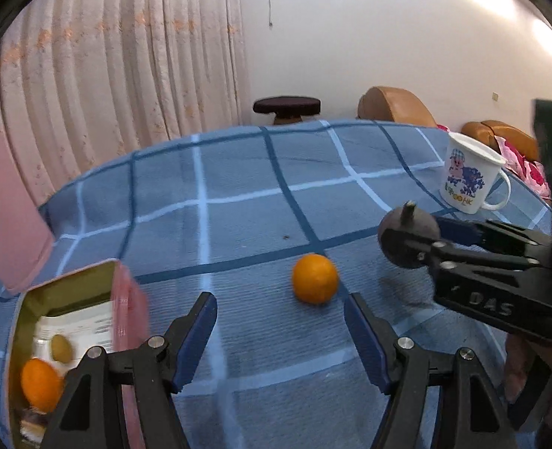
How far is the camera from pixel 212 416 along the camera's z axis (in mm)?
100

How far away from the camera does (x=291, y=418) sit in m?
0.100

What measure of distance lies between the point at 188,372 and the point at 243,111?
8.154 feet

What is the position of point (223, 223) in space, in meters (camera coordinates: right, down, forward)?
(-0.056, -0.001, 0.241)

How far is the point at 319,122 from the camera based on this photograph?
354 mm

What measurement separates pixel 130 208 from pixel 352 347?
1.011ft

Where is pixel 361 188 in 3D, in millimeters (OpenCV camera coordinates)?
(112, -48, 287)

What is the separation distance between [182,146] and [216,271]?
0.690 ft

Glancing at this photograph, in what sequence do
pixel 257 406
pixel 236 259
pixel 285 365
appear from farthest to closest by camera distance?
pixel 236 259
pixel 285 365
pixel 257 406

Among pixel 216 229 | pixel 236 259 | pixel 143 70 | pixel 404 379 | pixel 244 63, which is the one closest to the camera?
pixel 404 379

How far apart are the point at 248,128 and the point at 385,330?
330 millimetres

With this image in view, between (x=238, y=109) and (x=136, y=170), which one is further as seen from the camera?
(x=238, y=109)

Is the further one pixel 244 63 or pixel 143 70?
pixel 244 63

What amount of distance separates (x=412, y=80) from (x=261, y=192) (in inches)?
97.84

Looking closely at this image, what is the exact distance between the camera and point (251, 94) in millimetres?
2252

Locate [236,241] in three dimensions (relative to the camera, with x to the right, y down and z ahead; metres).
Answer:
(-0.038, 0.016, 0.221)

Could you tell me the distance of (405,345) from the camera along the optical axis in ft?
0.218

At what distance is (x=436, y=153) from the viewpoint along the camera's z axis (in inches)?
13.64

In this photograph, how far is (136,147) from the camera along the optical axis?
1.066m

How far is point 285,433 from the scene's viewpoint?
0.092m

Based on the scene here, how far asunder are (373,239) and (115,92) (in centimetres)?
129.1

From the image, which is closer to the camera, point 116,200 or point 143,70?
point 116,200

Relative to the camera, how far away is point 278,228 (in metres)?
0.235
